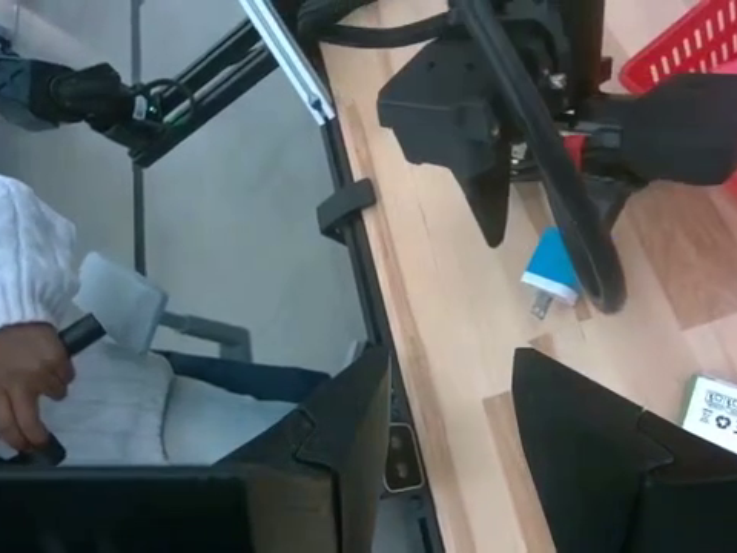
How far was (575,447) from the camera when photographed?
0.07 m

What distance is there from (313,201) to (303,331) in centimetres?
39.8

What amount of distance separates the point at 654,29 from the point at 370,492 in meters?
0.37

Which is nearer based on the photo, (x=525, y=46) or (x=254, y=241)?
(x=525, y=46)

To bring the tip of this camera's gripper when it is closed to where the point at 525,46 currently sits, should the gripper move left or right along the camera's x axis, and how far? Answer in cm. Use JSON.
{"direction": "right", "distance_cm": 4.0}

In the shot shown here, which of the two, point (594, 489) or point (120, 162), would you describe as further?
point (120, 162)

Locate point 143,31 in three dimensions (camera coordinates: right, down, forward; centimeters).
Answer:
(-105.4, -115.3, 241.1)

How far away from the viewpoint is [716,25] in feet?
0.87

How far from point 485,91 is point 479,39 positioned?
0.67 inches

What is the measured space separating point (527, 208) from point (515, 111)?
188mm

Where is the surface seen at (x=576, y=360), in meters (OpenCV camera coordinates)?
(0.129, 0.052, 0.299)

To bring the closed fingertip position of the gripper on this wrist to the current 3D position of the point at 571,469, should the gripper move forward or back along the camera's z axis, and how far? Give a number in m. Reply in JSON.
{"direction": "back", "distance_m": 0.033}

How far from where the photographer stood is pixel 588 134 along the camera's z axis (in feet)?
0.68

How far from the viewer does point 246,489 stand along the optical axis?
35 millimetres

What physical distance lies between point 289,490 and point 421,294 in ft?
1.09

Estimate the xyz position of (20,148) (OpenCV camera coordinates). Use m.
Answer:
(-1.947, -0.720, 2.922)

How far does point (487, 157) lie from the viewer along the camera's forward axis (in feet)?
0.64

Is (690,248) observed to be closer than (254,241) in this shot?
Yes

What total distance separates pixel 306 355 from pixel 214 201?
0.74 metres

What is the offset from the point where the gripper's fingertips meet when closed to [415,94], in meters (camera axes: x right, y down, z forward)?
(0.000, -0.090, 0.085)

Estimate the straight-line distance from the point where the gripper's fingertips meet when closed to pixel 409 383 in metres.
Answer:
0.26

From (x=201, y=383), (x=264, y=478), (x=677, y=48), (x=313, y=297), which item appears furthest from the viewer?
(x=313, y=297)

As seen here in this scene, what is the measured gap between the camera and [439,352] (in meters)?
0.35

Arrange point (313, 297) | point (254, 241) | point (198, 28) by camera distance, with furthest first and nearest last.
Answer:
point (198, 28) → point (254, 241) → point (313, 297)

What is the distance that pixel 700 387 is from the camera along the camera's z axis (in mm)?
247

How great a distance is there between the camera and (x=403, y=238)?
39.5 centimetres

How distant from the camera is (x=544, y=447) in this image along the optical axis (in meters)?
0.09
